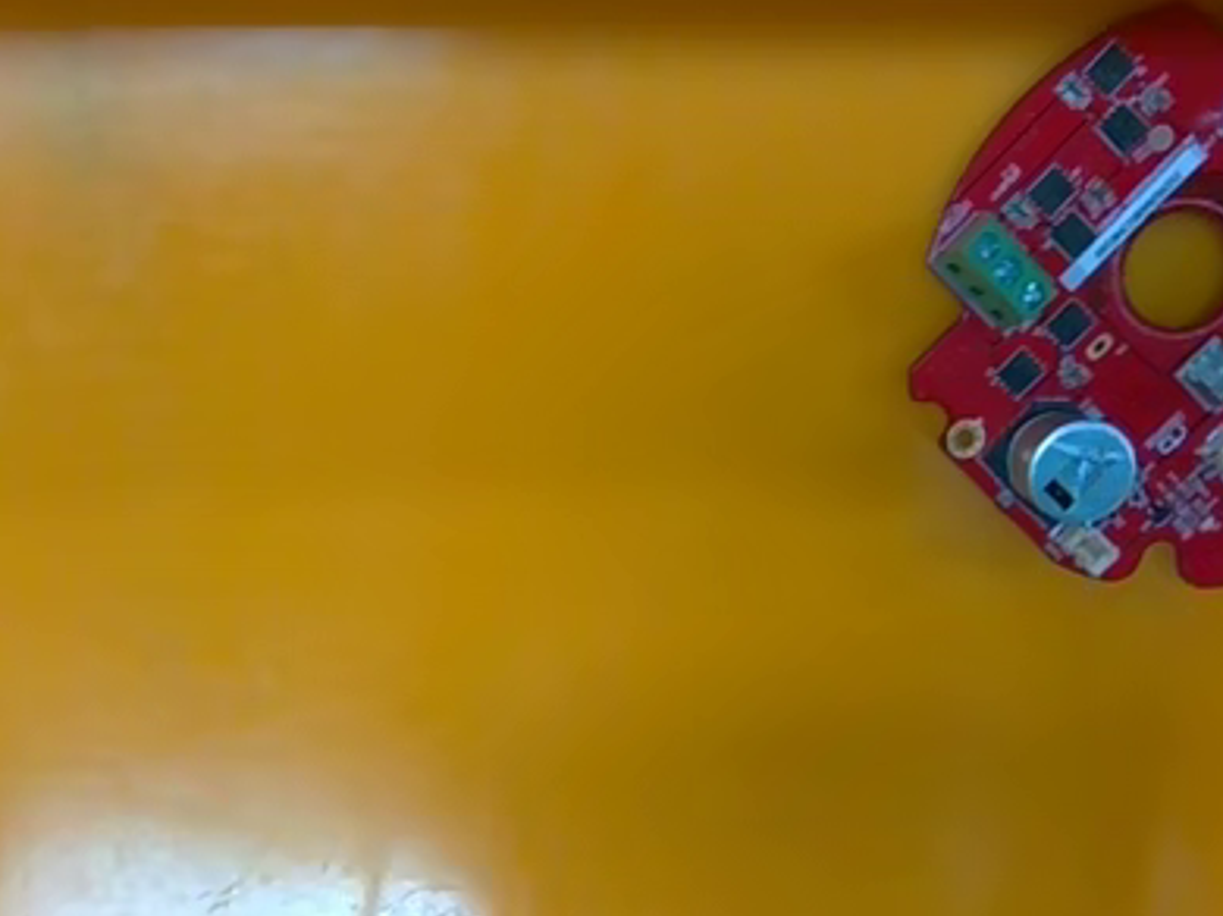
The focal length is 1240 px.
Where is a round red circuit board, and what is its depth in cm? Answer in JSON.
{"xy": [1177, 305], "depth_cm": 19.7}
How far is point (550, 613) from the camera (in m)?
0.218
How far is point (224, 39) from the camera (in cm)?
18.0
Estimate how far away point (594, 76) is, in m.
0.185
